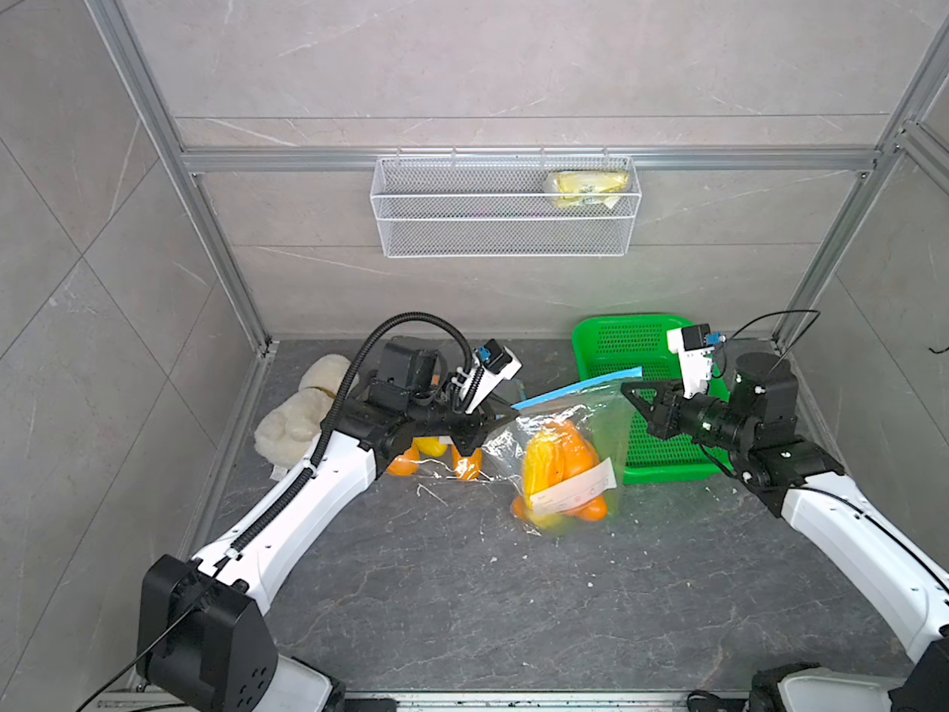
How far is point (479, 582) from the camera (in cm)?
88.5
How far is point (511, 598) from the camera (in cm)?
86.9
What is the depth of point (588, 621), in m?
0.844
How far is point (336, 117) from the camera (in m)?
0.901
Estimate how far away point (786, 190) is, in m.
1.002
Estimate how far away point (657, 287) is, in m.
1.155
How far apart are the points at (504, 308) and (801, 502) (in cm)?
75.2
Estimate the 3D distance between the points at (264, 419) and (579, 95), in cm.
75.5
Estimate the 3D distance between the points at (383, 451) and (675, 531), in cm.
59.2
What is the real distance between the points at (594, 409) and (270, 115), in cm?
70.1
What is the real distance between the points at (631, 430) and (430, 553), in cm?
39.1
